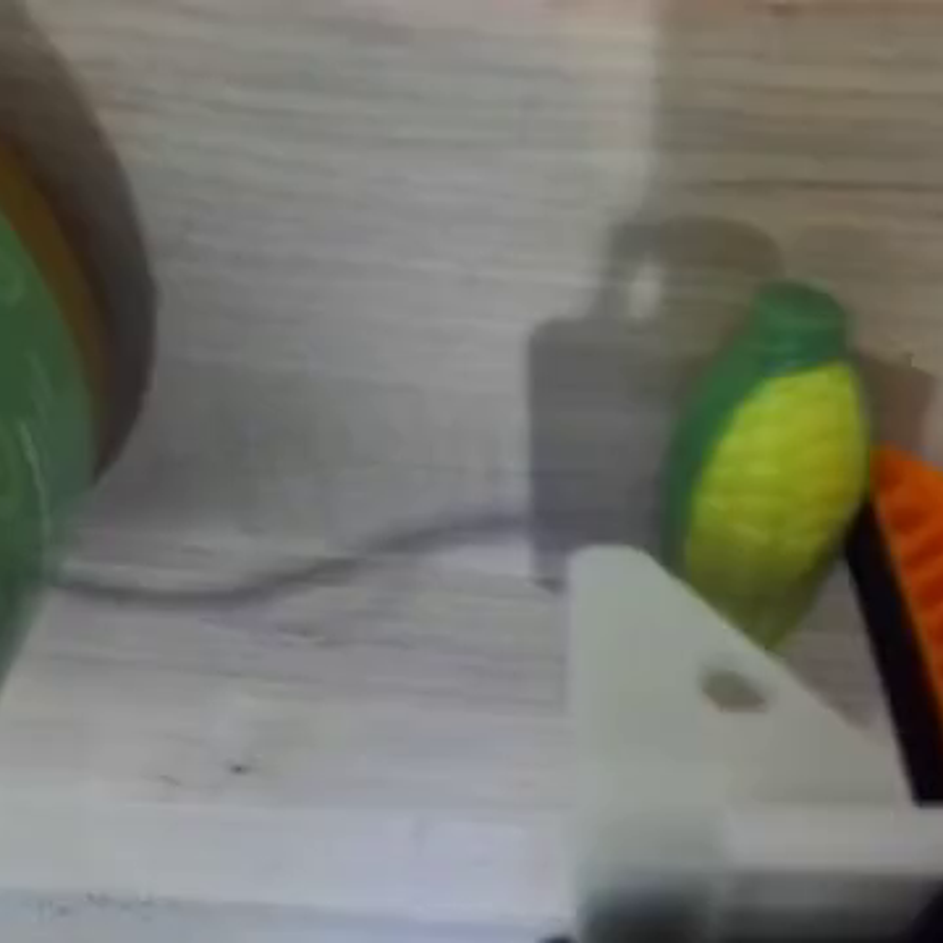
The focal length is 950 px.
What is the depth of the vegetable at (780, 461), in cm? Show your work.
Physical size: about 3.8 cm
Endpoints: (683, 413), (861, 502)
Size in pixels = sqrt((861 - 683)^2 + (502 - 413)^2) = 199 px
Depth = focal length * physical size / size in pixels = 950 * 3.8 / 199 = 18.1 cm
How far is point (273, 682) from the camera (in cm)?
22.5
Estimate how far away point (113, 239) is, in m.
0.175
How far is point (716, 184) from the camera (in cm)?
17.1
